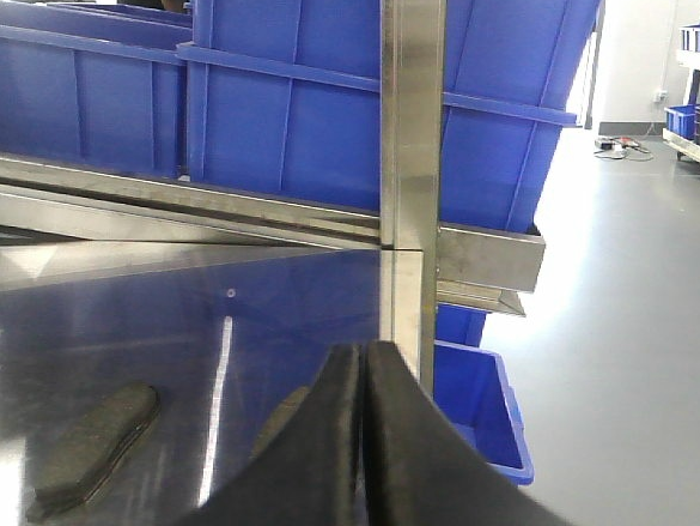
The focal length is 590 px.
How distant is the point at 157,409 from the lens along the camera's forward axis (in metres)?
0.403

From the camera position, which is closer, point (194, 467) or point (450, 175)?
point (194, 467)

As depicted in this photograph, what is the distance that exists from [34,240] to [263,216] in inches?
10.51

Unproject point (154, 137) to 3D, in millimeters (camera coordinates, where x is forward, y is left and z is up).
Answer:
(781, 257, 166)

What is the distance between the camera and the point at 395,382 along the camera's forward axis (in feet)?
0.330

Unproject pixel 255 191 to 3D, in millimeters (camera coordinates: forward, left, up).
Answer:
(754, 121, 92)

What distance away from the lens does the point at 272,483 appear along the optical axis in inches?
2.85

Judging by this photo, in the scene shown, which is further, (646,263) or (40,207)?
(646,263)

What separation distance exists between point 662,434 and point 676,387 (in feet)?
0.874

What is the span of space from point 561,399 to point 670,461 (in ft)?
1.088

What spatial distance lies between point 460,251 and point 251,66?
325mm

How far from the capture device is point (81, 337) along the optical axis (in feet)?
1.604

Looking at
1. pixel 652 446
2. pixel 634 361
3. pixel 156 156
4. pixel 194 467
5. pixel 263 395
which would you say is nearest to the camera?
pixel 194 467

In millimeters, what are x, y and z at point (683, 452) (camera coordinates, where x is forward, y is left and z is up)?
(1584, -884, -501)

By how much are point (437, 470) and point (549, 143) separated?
2.216ft

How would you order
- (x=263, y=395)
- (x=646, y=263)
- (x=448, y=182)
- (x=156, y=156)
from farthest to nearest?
1. (x=646, y=263)
2. (x=156, y=156)
3. (x=448, y=182)
4. (x=263, y=395)

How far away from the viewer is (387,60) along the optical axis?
1.916ft

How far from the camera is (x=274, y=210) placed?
70.9cm

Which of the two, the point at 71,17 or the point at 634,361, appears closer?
the point at 71,17

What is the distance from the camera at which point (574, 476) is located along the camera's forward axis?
1518 mm

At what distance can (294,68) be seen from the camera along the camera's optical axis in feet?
2.200

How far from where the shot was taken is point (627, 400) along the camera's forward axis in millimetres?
1792

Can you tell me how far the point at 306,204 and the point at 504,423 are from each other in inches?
30.42
